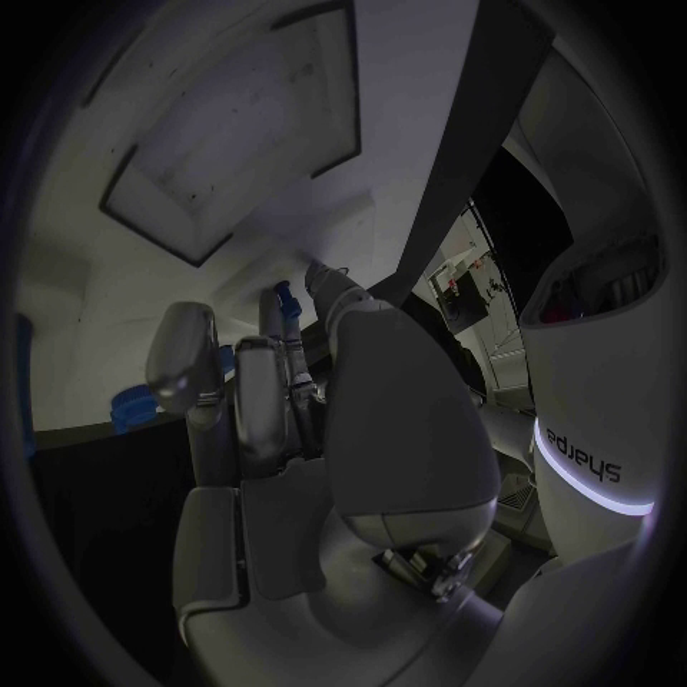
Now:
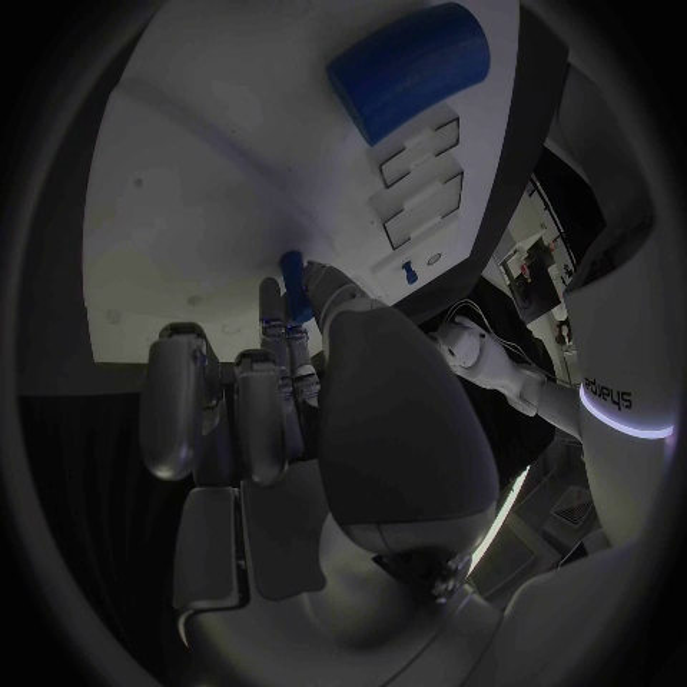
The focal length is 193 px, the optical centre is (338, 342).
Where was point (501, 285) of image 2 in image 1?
[430, 299]
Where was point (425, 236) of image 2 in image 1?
[305, 235]
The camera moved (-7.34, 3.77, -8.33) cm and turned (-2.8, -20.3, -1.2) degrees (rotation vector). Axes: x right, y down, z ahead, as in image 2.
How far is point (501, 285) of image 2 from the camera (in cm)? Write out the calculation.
In image 1: (430, 299)
Lens distortion: too large to triangulate
Depth by eye ≈ 112.9 cm
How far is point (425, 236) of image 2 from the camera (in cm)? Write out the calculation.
In image 1: (305, 235)
Lens distortion: too large to triangulate
Depth by eye ≈ 17.9 cm
